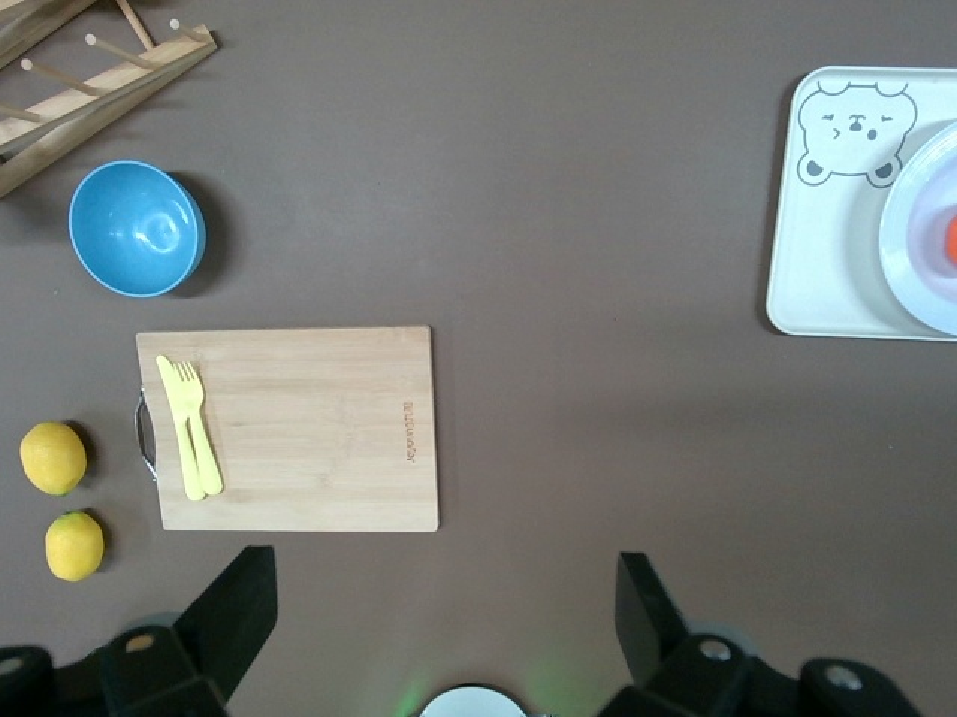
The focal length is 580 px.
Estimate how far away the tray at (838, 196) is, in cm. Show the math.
True size ~ 26.9 cm
Edge pixels: (861, 67), (861, 336)
Apparent size = 336 - 67 = 269 px
Distance = focal length * true size / apparent size = 580 * 26.9 / 269 = 58.0 cm
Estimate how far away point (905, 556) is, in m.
0.66
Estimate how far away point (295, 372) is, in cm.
64.2
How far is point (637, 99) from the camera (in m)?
0.59
